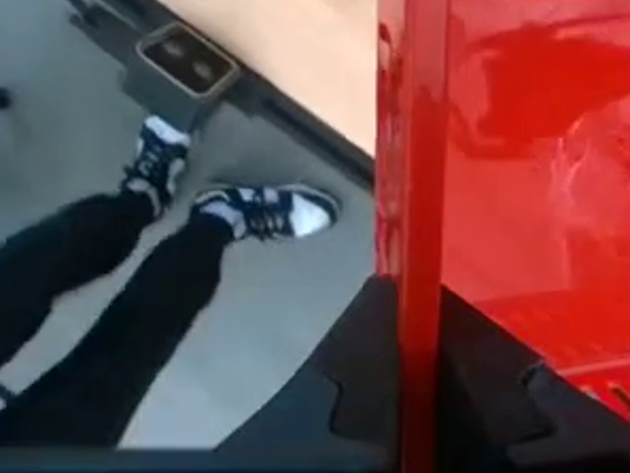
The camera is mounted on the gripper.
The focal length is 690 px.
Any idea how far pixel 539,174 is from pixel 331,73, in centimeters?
18.8 centimeters

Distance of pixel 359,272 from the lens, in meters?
1.440 meters

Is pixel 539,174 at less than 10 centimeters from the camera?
no

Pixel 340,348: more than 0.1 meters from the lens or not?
no

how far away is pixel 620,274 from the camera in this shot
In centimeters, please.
20.7 centimeters

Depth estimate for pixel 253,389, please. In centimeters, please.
173.6 centimeters

